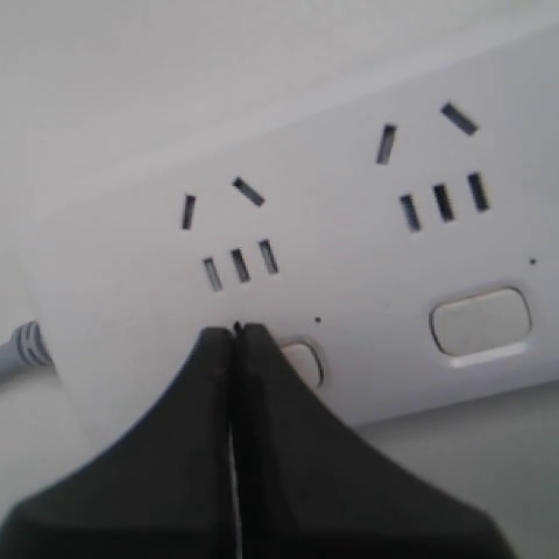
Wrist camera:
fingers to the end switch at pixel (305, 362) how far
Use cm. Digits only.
2.0
